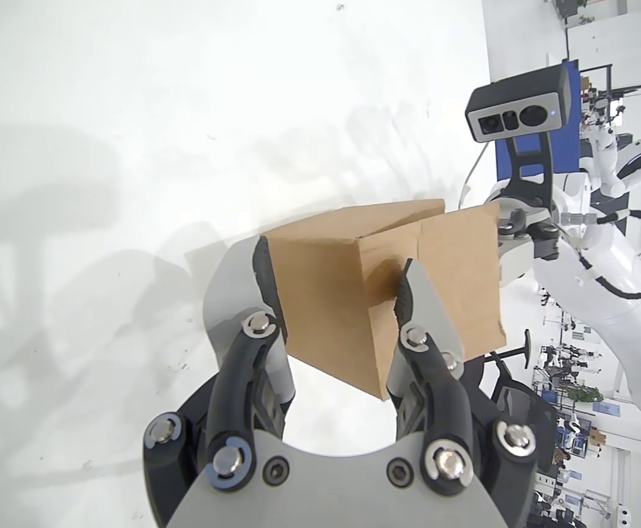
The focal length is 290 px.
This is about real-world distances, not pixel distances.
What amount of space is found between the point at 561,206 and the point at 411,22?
0.242 meters

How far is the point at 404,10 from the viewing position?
0.283 m

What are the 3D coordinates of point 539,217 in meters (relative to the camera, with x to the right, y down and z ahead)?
(0.167, -0.036, 0.211)

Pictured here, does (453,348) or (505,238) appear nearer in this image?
(453,348)

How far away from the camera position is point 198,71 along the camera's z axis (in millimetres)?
145

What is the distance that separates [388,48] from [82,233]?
0.289m

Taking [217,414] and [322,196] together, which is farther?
[322,196]

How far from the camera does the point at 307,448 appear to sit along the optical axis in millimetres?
215

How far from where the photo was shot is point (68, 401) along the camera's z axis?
0.114m

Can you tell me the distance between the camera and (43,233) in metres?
0.107

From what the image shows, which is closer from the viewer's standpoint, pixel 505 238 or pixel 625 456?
pixel 505 238

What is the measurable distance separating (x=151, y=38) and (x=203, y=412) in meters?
0.156

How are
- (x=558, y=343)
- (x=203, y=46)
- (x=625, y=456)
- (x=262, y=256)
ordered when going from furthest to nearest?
(x=558, y=343)
(x=625, y=456)
(x=203, y=46)
(x=262, y=256)

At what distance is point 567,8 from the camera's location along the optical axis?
4366mm

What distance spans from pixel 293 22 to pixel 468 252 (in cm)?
18.2

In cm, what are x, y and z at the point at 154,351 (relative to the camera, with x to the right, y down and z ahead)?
(-7.7, 4.1, 13.8)

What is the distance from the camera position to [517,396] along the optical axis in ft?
4.865

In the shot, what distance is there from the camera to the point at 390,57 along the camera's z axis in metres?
0.269

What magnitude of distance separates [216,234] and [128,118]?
0.205ft

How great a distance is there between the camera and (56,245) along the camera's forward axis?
11.0 centimetres

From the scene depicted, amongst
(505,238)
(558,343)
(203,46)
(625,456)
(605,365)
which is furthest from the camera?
(558,343)

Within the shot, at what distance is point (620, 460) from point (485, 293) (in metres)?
7.730

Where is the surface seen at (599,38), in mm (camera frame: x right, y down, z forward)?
(4577, -3734, 4167)
